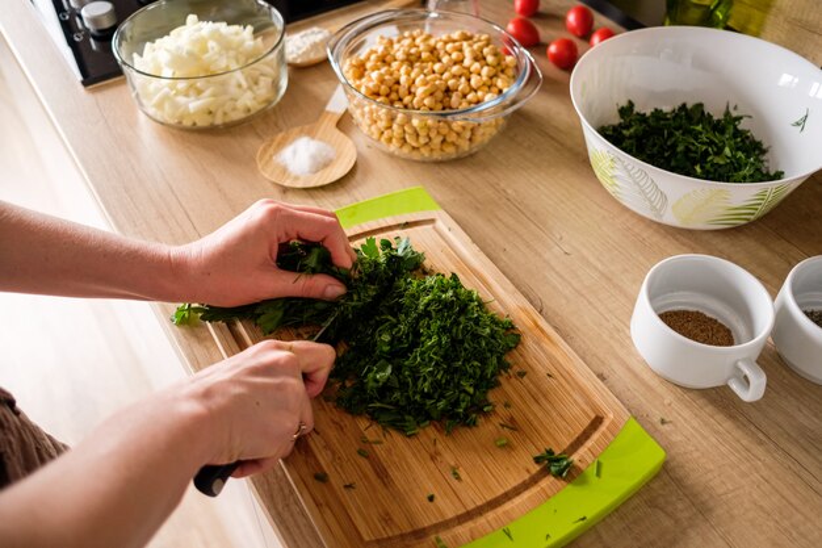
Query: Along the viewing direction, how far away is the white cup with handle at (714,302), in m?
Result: 0.789 m
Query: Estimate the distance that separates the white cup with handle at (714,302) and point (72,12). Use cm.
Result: 68.3 cm
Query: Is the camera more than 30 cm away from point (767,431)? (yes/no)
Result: Yes
